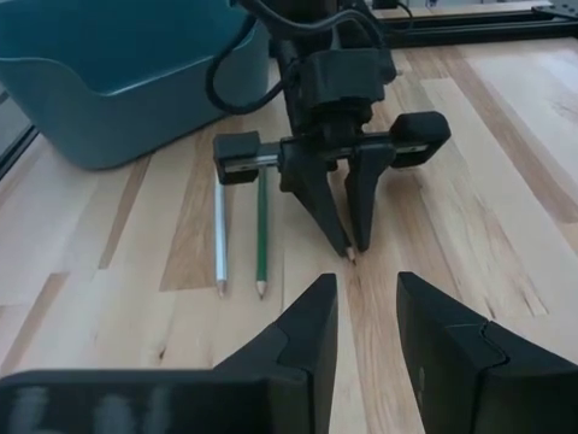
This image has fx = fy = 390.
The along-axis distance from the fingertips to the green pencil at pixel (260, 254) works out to 6.8 inches.
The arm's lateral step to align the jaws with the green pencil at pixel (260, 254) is 2.5 inches to the left.
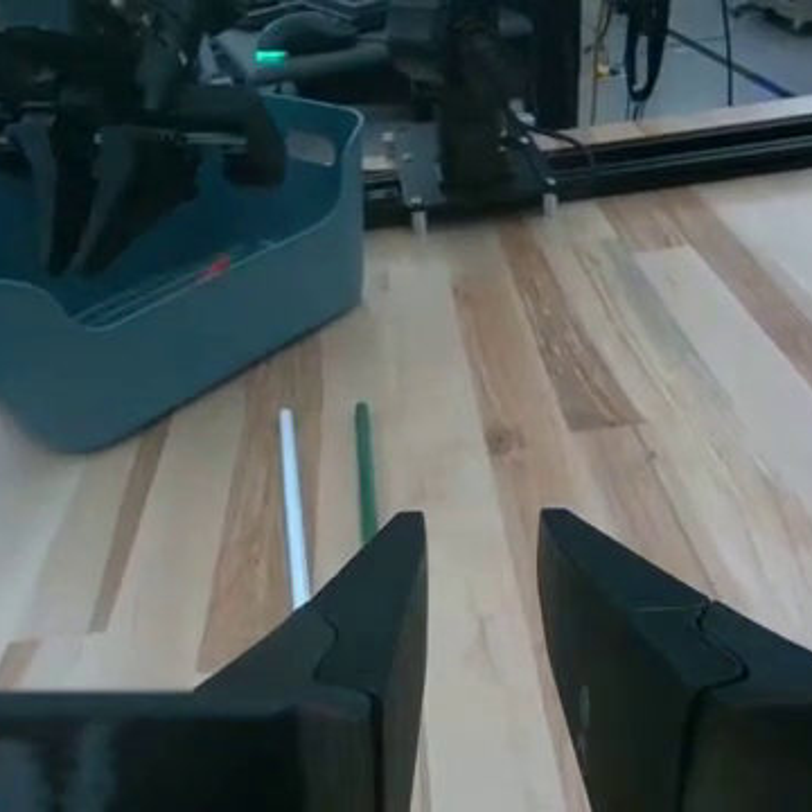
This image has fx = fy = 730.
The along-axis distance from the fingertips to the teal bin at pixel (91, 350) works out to 10.3 inches.
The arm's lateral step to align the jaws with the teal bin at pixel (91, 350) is 6.9 inches to the left.
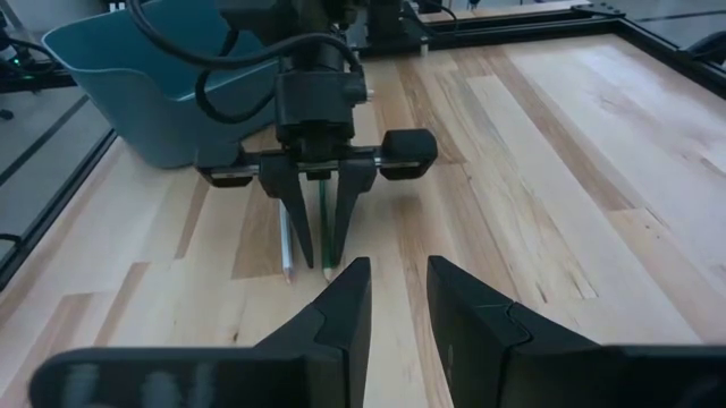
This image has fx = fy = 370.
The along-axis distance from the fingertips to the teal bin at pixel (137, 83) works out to 9.2 inches.
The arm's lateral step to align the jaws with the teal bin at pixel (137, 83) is 8.1 inches to the left.
